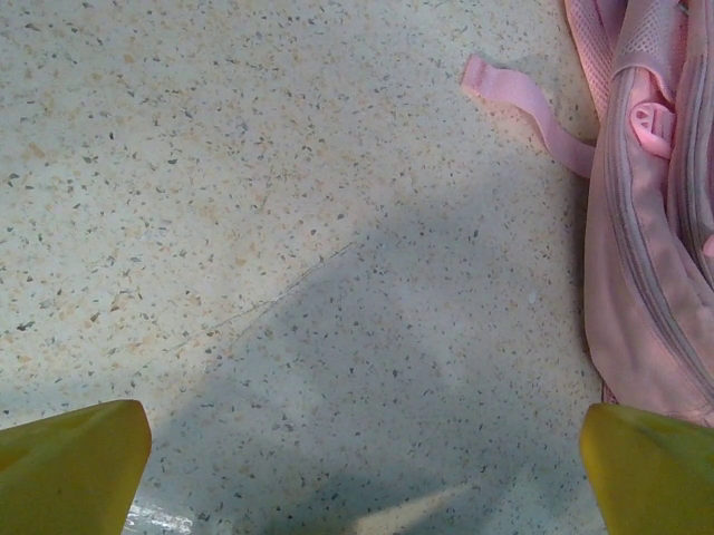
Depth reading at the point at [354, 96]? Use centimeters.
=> 26 cm
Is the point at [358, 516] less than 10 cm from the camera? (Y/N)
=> N
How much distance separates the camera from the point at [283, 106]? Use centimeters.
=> 24 cm
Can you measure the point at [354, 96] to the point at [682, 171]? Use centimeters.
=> 21 cm
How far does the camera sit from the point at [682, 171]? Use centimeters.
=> 27 cm
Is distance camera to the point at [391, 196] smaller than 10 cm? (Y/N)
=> N
